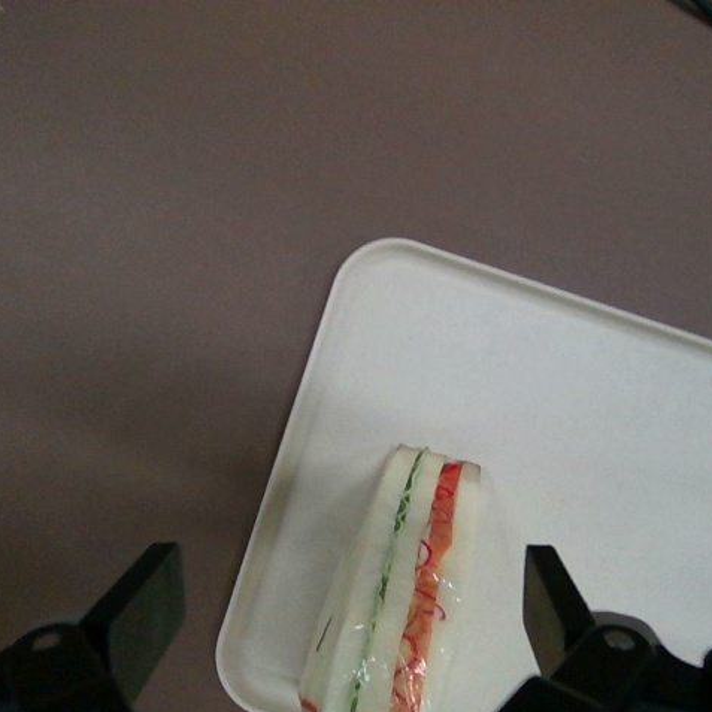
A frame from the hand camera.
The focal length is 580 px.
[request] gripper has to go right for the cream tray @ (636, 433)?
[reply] Yes.
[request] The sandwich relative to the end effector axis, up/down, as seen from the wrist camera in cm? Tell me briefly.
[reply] Move 6.3 cm down.
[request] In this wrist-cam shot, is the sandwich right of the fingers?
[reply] Yes.
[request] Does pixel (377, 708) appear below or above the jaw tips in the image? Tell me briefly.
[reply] Pixel (377, 708) appears below the jaw tips in the image.
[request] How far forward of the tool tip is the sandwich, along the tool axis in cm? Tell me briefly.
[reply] 8.0 cm in the pointing direction.
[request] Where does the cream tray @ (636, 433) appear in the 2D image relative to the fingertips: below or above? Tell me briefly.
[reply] The cream tray @ (636, 433) appears above the fingertips in the 2D image.
